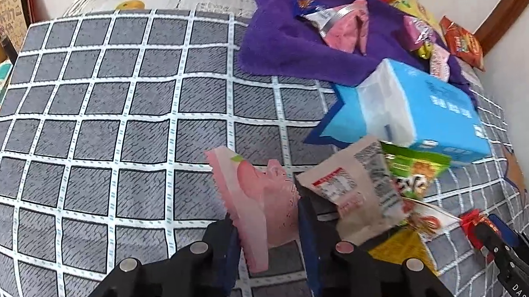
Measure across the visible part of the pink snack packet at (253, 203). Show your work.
Physical size ~ 3.6 cm
Edge pixels: (228, 213), (295, 187)
Size in the image = sqrt((295 - 228)**2 + (213 - 187)**2) = 72 px
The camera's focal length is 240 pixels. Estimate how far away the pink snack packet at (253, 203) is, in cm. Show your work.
Distance = focal length * physical size / size in the image = 240 * 3.6 / 72 = 12.0 cm
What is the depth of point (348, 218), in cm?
14.5
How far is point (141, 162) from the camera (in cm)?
14.6
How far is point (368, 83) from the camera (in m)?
0.216
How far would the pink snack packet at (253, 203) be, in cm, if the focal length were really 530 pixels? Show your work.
Distance = focal length * physical size / size in the image = 530 * 3.6 / 72 = 26.5 cm
